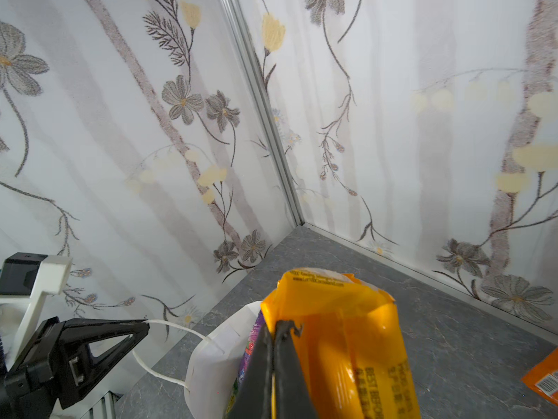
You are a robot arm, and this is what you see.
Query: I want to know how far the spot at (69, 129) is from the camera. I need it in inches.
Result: roughly 17.2 inches
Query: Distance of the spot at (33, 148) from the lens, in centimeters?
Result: roughly 41.2 centimeters
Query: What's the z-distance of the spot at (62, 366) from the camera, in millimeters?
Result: roughly 221 millimeters
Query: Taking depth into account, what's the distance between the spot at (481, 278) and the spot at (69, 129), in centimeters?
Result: roughly 88.7 centimeters
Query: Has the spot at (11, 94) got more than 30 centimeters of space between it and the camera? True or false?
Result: true
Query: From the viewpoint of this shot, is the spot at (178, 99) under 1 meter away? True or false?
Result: true
